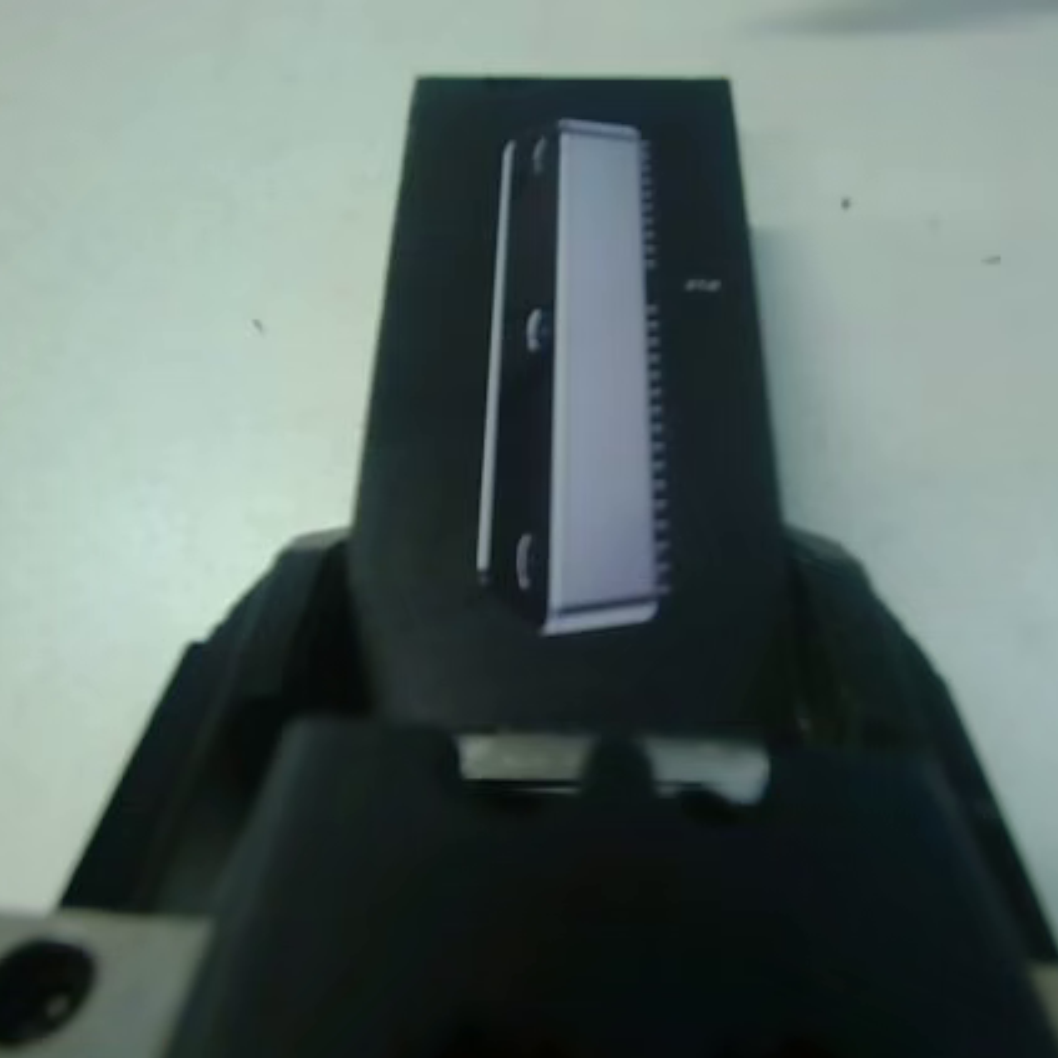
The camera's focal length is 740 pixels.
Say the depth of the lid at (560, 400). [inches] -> 4.0 inches
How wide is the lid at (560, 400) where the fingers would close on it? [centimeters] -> 5.5 centimeters
